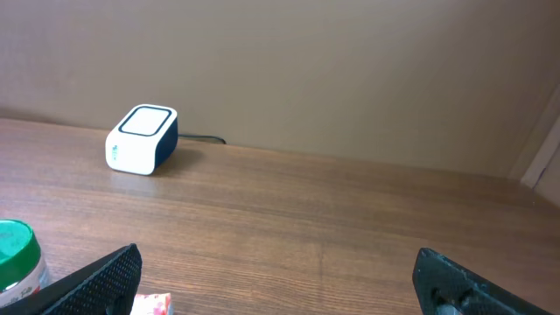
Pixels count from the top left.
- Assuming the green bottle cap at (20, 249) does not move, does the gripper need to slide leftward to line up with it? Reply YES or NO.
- YES
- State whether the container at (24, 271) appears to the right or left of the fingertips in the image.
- Left
